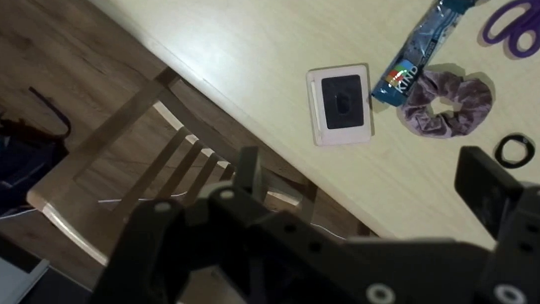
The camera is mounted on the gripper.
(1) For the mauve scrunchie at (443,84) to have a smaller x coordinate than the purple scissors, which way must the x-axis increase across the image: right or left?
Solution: right
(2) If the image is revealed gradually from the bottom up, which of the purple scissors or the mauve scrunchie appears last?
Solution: the purple scissors
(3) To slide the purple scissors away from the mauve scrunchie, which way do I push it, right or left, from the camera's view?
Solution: right
